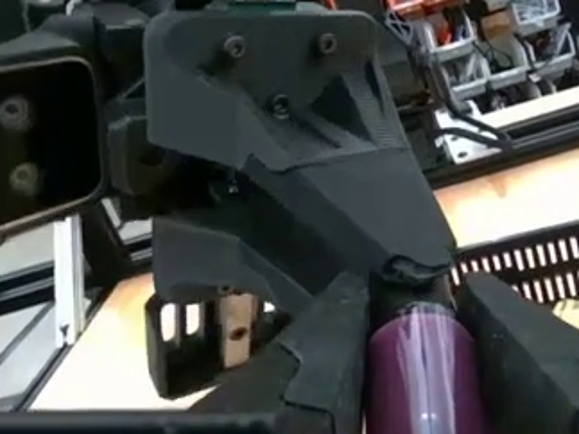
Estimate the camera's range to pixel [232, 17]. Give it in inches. 5.1
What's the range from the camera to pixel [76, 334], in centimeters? 58.0
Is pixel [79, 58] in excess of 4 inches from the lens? yes
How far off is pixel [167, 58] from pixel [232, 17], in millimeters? 17
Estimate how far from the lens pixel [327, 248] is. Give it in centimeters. 13.7
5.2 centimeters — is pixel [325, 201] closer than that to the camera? no
